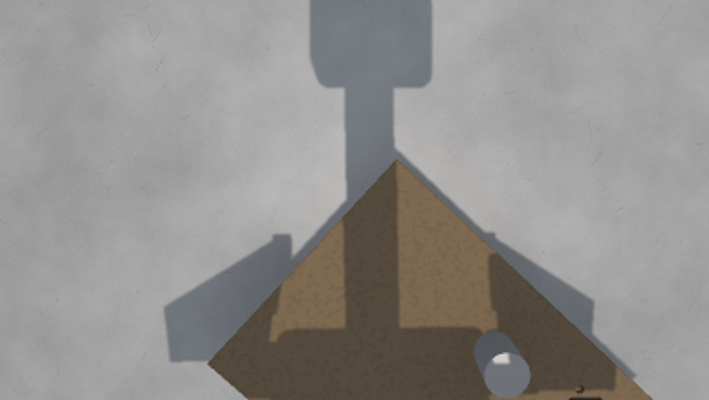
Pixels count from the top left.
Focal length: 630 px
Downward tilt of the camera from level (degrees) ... 86°
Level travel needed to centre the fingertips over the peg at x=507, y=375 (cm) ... 5cm
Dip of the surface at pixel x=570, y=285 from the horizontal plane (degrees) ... 0°
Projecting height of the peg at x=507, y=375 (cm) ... 3cm
